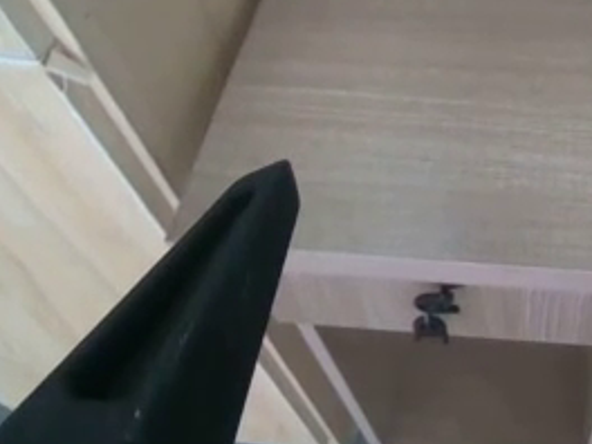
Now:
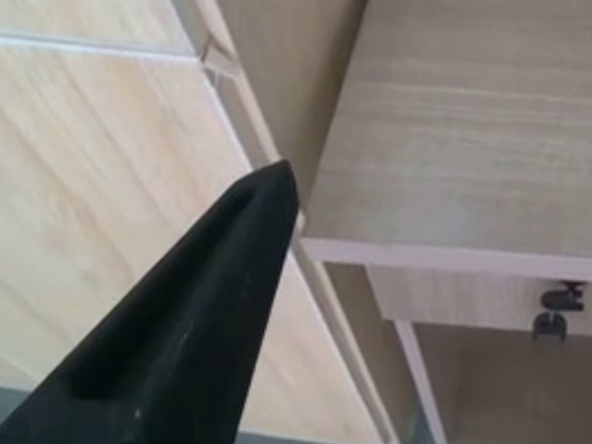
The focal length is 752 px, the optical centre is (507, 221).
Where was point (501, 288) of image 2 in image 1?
[382, 291]
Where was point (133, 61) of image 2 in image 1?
out of view
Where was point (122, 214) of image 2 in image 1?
[7, 218]
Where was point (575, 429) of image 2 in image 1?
[511, 430]
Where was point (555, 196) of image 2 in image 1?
[425, 198]
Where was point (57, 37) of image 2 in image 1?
out of view
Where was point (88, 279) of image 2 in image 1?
out of view
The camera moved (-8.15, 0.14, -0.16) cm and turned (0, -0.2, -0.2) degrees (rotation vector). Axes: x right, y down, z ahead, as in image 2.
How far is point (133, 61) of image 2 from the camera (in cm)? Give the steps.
Match in image 1: out of view, so can't triangulate
Depth ≈ 40.9 cm
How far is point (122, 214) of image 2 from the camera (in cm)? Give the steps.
Match in image 1: (7, 218)
Lens distortion: small
Corrected for the turn = (7, 218) rotated by (0, 0.2, 0.2) degrees = (11, 216)
Disparity in x = 11 − 122 = -111 px
Pixels from centre = 11 − 507 = -496 px
Depth = (focal length × move right − pixels from centre × move ahead) / disparity = (752 × (-8.15) − (-496) × (-0.16)) / (-111) = (-6128.8 − 79.36) / (-111) = -6208.16 / (-111) = 55.9 cm
